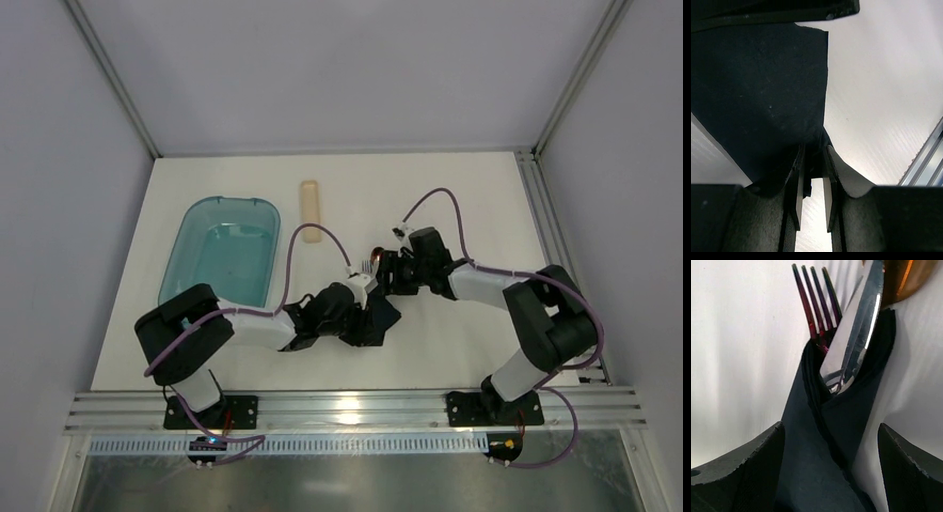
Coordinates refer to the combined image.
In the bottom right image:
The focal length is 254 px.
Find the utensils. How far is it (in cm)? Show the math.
Position in the image: (854, 327)
Opposite edges: (830, 391), (884, 265)
Size in the image = sqrt((884 - 830)**2 + (391 - 265)**2) = 137 px
Physical size ~ 6.8 cm
Distance from the camera = focal length * physical size / size in the image = 254 * 6.8 / 137 = 12.6 cm
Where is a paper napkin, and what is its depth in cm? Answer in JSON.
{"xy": [821, 469], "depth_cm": 16.9}
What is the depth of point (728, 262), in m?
0.185
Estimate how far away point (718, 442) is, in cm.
26.7
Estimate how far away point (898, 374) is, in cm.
13.7
